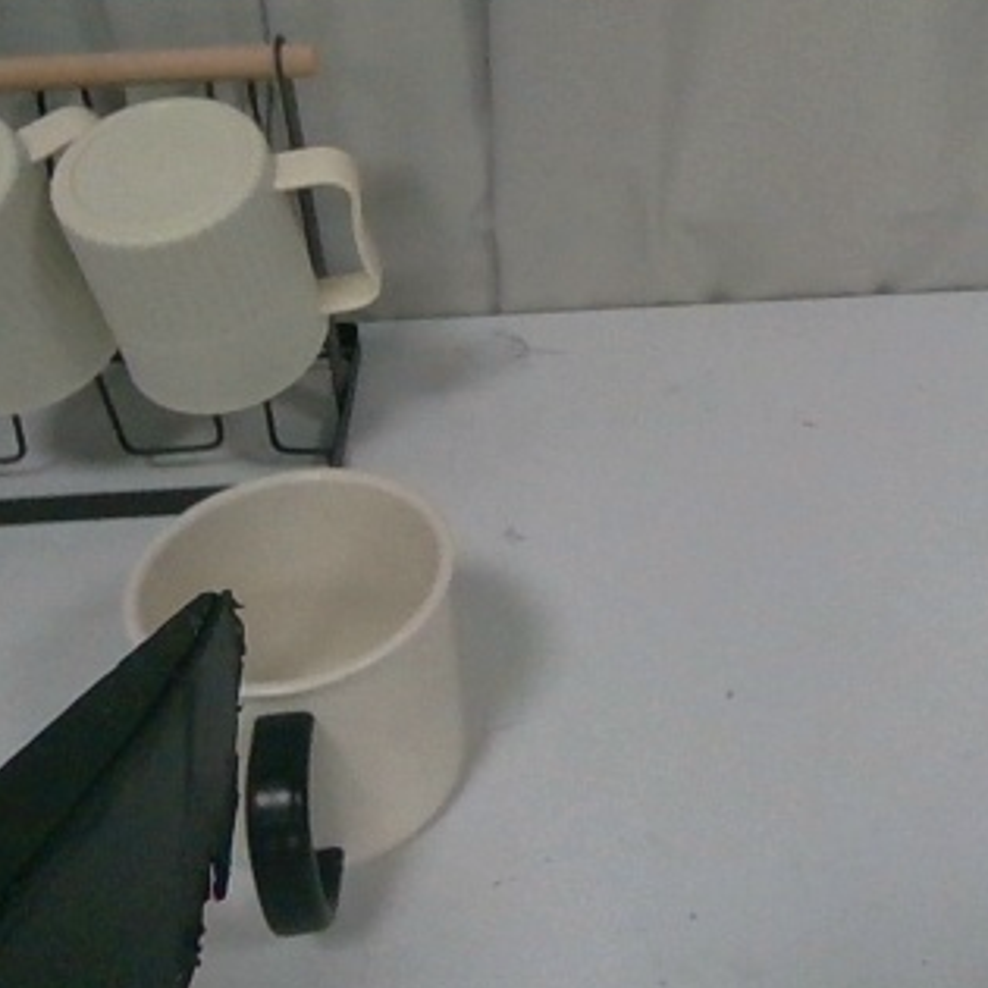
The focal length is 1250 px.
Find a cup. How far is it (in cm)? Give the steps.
Location: (334, 563)
Edges: (242, 485), (411, 835)
Span in the image = √((411 − 242)² + (835 − 485)²) = 389 px
Physical span ≈ 12.0 cm
Distance = focal length × physical span ÷ span in the image = 1250 × 12.0 ÷ 389 = 38.6 cm
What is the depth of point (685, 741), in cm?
41.4
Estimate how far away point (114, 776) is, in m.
0.079
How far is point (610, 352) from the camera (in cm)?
61.7
